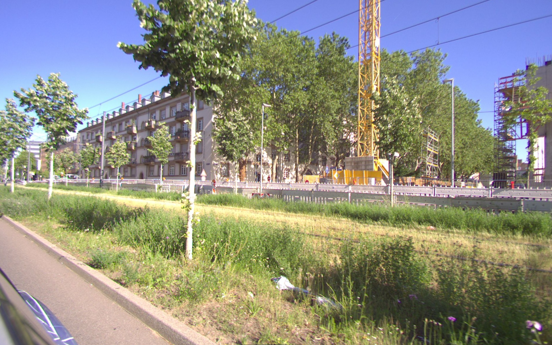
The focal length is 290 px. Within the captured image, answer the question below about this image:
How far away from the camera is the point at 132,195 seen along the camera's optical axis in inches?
1010

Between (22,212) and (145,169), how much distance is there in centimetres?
4462

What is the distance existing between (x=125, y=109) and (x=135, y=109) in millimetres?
4391

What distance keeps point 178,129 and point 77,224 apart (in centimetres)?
3892

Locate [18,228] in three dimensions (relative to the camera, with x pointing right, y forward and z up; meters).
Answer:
(-6.99, 7.92, -1.54)

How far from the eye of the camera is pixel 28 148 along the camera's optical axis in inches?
734

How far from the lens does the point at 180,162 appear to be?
44.9 meters

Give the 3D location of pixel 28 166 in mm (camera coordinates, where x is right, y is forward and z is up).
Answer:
(-59094, 69815, 1289)

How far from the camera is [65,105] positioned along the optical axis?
11.7m

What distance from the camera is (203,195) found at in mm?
19010

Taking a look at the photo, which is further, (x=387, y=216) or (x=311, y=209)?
(x=311, y=209)

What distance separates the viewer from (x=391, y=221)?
10.3 metres

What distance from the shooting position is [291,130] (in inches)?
1578

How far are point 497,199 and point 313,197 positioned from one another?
789 cm

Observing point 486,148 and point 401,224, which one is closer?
point 401,224

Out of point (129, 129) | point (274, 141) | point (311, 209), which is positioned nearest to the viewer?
point (311, 209)

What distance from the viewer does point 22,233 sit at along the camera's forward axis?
7463 millimetres

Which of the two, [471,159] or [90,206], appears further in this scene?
[471,159]

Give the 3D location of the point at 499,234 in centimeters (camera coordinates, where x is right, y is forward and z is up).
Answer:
(659, 831, -178)

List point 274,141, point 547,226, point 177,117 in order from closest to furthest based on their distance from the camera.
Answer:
point 547,226 < point 274,141 < point 177,117

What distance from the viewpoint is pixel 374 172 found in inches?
1276

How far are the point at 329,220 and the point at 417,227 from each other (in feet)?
10.3

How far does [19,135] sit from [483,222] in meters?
24.2
